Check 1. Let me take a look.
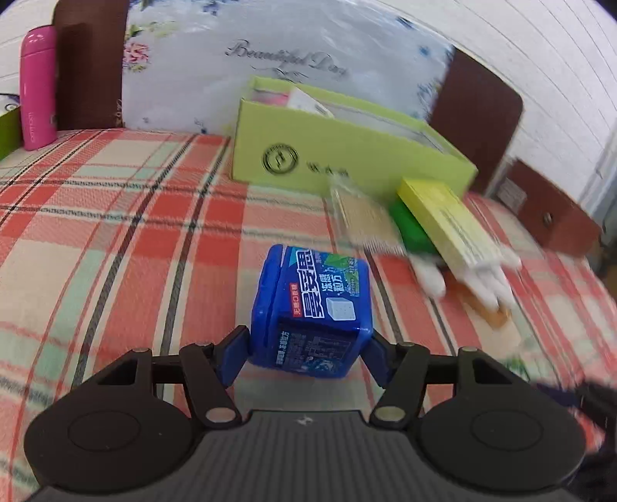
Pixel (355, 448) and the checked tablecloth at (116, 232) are 225 mm apart.
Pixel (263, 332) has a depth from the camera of 118 mm.
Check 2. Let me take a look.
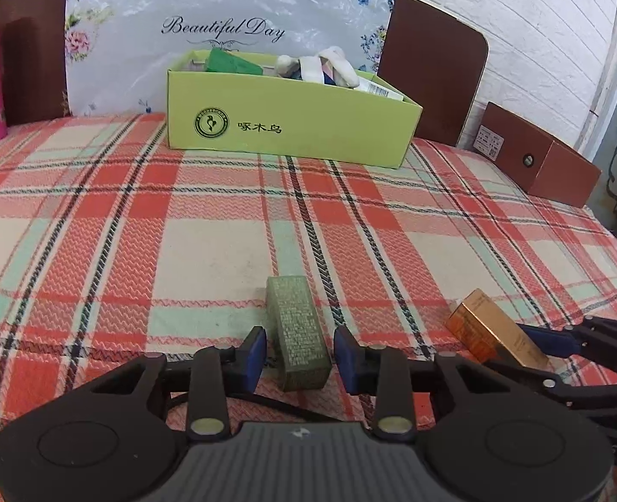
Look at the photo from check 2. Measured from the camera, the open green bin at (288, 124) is 315 mm away.
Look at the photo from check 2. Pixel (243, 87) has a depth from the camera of 276 mm.
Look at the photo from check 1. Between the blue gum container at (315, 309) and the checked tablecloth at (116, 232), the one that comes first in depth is the blue gum container.
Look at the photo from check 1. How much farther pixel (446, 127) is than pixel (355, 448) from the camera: 361 mm.
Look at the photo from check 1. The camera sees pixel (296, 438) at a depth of 53 mm.
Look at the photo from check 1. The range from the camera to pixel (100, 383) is 66 mm.
